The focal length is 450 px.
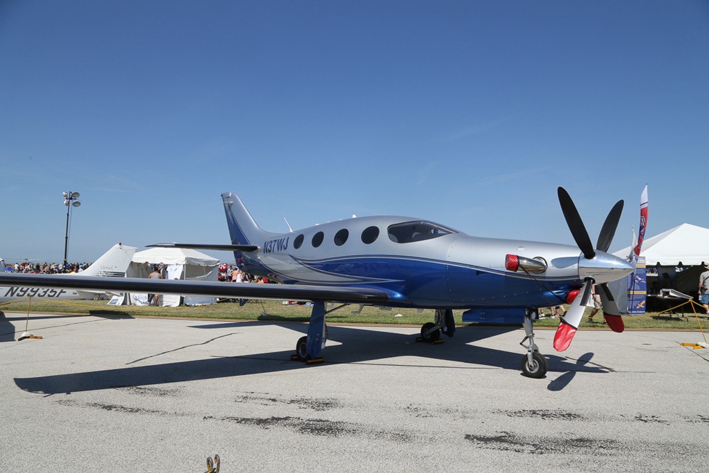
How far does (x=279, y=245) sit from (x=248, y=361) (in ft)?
13.9

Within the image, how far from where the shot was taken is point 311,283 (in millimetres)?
10883

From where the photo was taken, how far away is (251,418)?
518 cm

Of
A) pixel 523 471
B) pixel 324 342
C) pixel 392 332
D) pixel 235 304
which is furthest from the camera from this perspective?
pixel 235 304

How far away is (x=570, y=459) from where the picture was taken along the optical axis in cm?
402

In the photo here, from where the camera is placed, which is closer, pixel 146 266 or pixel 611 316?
pixel 611 316

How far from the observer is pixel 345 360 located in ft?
29.1

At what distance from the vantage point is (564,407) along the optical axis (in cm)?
558

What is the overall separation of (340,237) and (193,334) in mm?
5487

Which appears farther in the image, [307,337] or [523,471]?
[307,337]

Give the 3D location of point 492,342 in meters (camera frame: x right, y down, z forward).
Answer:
(3.44, 2.64, 11.21)

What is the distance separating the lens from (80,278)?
6.96 meters

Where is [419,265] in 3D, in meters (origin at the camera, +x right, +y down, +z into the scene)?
(1.20, 0.53, 8.25)

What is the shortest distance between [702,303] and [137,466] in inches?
786

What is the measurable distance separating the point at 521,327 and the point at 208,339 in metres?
9.78

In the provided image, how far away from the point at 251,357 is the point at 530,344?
17.6ft

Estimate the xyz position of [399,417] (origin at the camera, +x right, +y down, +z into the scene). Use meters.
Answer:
(0.52, 2.10, 5.23)

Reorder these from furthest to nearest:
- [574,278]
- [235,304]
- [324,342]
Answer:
[235,304] > [324,342] > [574,278]

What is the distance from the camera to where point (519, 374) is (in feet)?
24.6

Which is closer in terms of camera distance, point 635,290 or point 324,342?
point 324,342

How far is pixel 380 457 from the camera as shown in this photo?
13.4 feet

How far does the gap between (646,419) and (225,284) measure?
6321 mm

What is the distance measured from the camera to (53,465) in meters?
3.86
